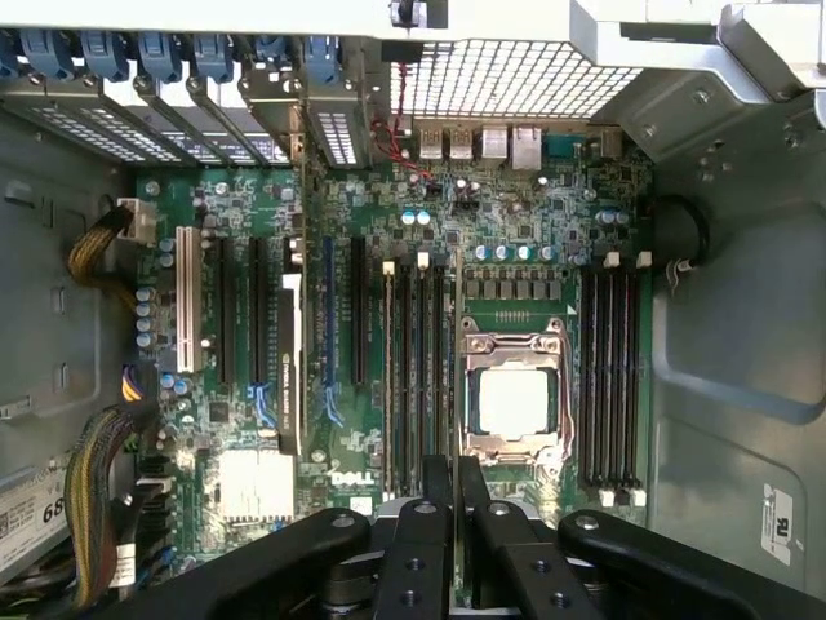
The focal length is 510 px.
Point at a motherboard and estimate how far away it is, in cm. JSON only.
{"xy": [342, 326], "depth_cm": 31.5}
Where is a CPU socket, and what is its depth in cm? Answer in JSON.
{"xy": [518, 375], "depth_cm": 31.5}
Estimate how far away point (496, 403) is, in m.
0.314
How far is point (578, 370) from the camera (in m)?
0.324
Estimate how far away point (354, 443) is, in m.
0.318
